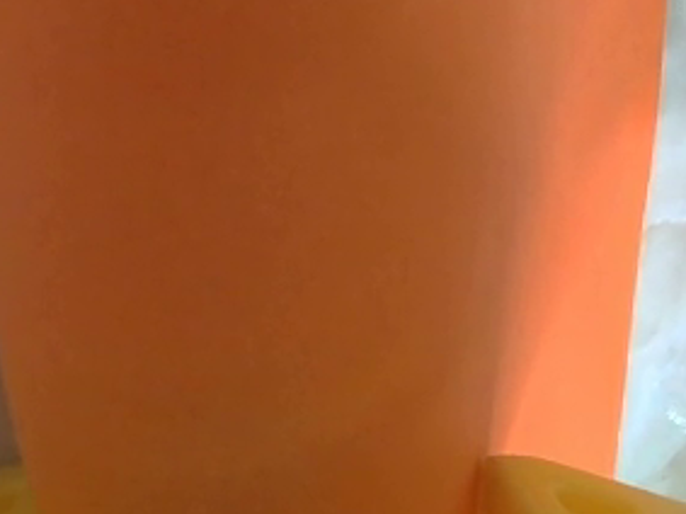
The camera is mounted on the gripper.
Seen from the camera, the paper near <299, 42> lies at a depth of 6.1 centimetres.
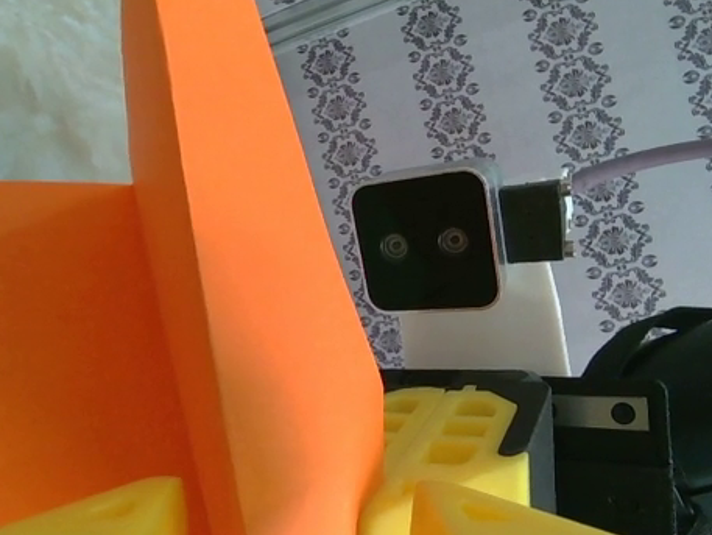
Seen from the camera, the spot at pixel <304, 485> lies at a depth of 9.4 centimetres.
